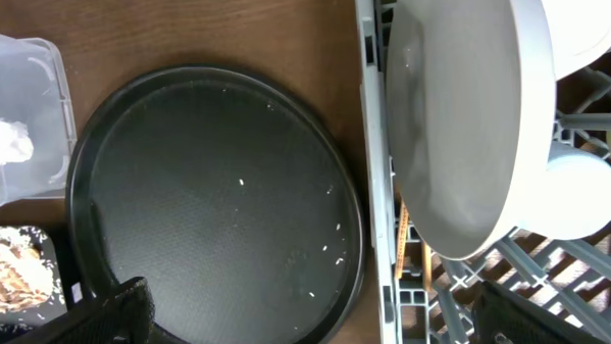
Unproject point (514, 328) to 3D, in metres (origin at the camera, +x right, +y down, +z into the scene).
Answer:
(0.049, 0.036, 0.076)

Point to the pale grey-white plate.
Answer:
(454, 125)

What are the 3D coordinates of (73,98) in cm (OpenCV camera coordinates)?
(-28.2, -8.9, 40.2)

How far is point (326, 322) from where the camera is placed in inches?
14.30

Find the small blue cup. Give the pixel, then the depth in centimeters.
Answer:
(582, 191), 19.9 centimeters

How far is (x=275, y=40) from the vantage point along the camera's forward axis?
0.34 m

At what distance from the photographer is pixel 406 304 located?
33.3cm

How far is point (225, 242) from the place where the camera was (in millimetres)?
383

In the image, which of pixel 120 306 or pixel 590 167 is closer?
pixel 120 306

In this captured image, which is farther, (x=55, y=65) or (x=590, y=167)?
(x=55, y=65)

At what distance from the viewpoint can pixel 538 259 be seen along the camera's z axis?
0.982 feet

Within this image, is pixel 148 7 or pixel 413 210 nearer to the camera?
pixel 413 210

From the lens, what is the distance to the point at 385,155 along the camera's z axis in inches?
9.24

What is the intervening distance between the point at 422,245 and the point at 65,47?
1.520 feet

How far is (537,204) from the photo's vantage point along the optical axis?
20.7 centimetres

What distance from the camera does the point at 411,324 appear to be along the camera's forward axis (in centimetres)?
34.4

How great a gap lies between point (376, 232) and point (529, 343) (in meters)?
0.17

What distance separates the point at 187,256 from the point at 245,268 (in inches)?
2.97

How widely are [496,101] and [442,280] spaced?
0.798 feet
